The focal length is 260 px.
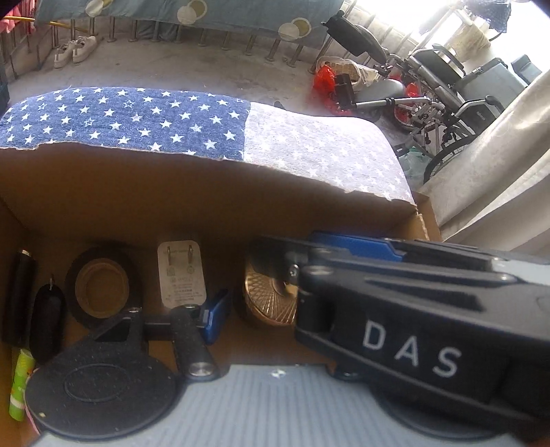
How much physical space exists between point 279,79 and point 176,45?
2.314 ft

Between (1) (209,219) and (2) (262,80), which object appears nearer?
(1) (209,219)

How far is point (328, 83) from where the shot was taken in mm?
1168

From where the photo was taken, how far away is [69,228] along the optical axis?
0.158 m

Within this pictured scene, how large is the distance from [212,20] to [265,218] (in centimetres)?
160.5

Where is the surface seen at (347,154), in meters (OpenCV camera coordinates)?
(0.106, -0.116, 0.358)

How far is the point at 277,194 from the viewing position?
14.6 cm

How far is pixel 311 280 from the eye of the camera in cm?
7.4

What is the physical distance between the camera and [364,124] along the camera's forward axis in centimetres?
44.8

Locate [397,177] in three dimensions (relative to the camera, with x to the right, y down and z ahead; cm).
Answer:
(19.9, -9.2, 38.2)

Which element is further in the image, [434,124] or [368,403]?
[434,124]

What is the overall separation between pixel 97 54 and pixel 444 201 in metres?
2.059

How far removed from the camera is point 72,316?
154mm

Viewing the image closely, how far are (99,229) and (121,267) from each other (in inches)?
1.36

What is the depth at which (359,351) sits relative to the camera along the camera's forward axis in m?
0.061

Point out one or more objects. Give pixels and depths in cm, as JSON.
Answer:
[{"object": "box", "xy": [102, 192], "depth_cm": 13.0}]

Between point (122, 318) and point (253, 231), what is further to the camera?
point (253, 231)

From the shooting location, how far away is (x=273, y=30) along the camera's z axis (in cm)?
121.4
